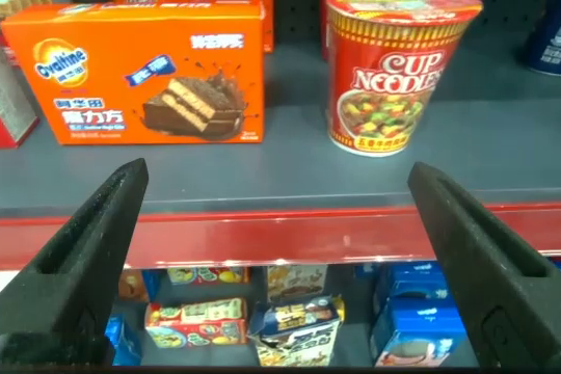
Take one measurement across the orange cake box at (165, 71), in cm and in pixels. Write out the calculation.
True size ≈ 16.2 cm
Opposite edges: (25, 74), (261, 70)
Size in the image = √((261 - 25)² + (74 - 70)²) = 236 px
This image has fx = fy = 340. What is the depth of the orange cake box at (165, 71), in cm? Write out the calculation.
Depth = focal length · true size / size in the image = 340 · 16.2 / 236 = 23.3 cm
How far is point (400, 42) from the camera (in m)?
0.187
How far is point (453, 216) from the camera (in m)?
0.098
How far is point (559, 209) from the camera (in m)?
0.222
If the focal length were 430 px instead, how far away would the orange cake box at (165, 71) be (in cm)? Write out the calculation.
Depth = focal length · true size / size in the image = 430 · 16.2 / 236 = 29.5 cm
